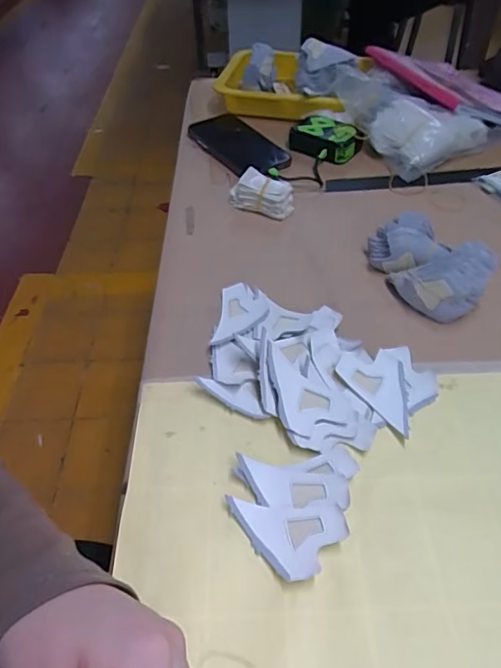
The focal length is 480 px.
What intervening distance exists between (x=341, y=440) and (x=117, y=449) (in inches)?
36.29

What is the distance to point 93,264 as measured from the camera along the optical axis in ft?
5.417

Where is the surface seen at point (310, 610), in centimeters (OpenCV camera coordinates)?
(3.6, 16.9, 29.3)

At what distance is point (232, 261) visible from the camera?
1.873ft

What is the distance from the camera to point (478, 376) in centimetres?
40.5

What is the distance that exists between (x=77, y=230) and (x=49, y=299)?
0.331 m

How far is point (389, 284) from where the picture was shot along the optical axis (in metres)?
0.482

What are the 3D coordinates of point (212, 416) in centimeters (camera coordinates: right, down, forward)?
(-3.0, 6.5, 38.4)

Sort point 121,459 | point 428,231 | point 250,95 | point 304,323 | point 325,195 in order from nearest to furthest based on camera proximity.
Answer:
point 304,323
point 428,231
point 325,195
point 250,95
point 121,459

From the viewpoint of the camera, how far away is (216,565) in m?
0.312

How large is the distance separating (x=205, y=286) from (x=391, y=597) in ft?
1.224

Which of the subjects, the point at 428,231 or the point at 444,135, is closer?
the point at 428,231

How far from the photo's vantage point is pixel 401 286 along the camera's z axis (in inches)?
17.98

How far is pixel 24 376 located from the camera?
132.9 centimetres

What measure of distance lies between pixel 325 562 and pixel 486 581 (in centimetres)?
9.9

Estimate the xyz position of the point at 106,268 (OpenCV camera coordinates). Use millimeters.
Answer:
(-484, -220, 1622)

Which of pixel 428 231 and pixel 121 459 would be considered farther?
pixel 121 459

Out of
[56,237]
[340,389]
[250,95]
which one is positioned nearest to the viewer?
[340,389]

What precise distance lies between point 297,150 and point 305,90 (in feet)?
0.314

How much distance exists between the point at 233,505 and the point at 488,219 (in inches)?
16.72

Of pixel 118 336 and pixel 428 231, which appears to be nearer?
pixel 428 231

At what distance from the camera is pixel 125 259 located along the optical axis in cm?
162.9

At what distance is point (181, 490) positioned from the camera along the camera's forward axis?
34.8 centimetres
